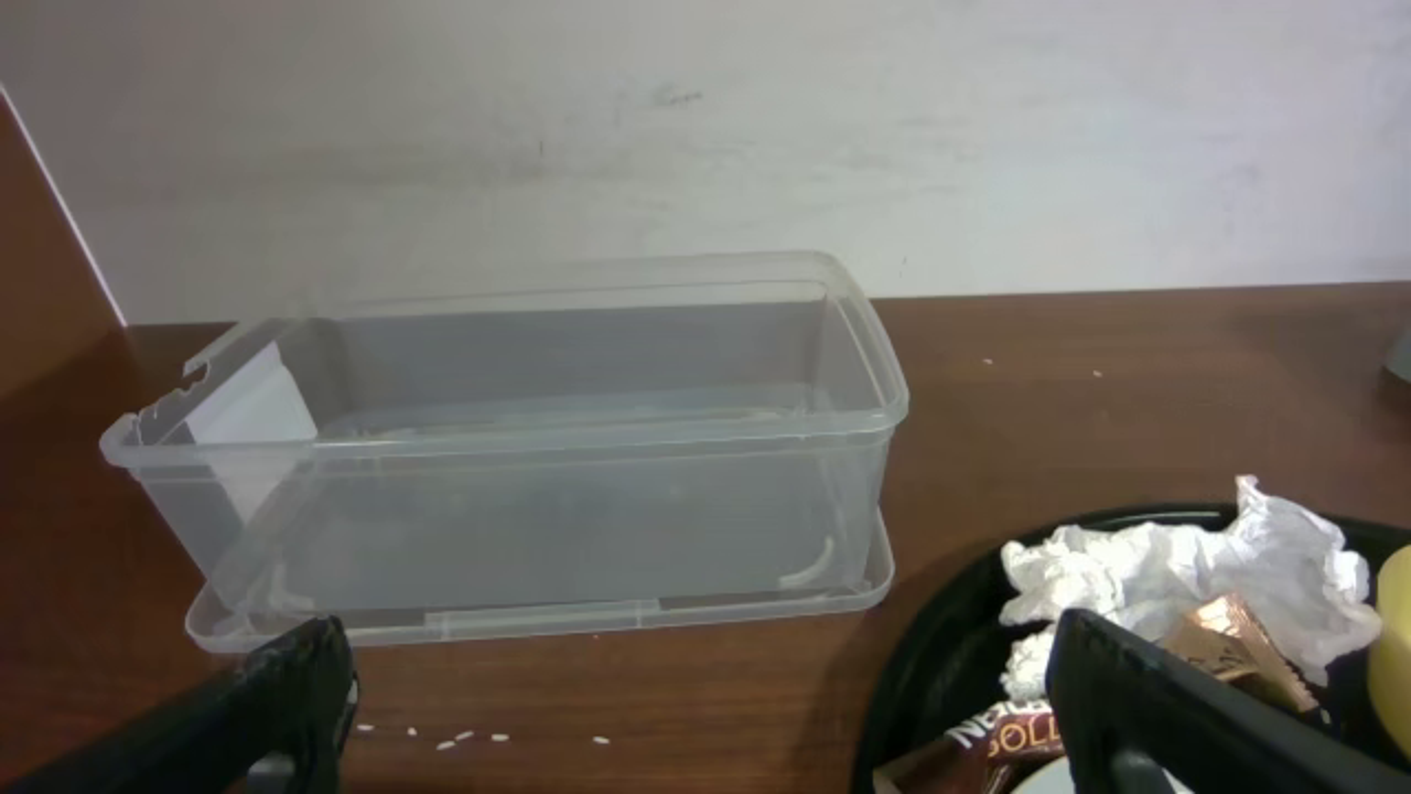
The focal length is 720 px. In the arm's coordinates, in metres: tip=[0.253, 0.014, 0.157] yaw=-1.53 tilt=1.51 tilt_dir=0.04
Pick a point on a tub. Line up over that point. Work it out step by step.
Tub: pixel (532, 462)
Where the gripper would land: below the image
Offset right in the image ~ -0.069 m
Offset up in the image ~ 0.156 m
Image right, in the arm's axes = (cos(yaw), sin(yaw)) = (cos(-1.53), sin(-1.53)) = (0.041, -0.999)
Image up, in the arm's axes = (-sin(yaw), cos(yaw)) = (0.999, 0.041)
Move = offset right * image right + offset up * image up = -0.069 * (0.041, -0.999) + 0.156 * (0.999, 0.041) = (0.153, 0.075) m
New position = tip + move = (0.253, 0.014) + (0.153, 0.075) = (0.406, 0.089) m
Length of the move = sqrt(0.153**2 + 0.075**2) = 0.170 m
Lined up already (within 0.02 m)? 0.170 >= 0.02, so no
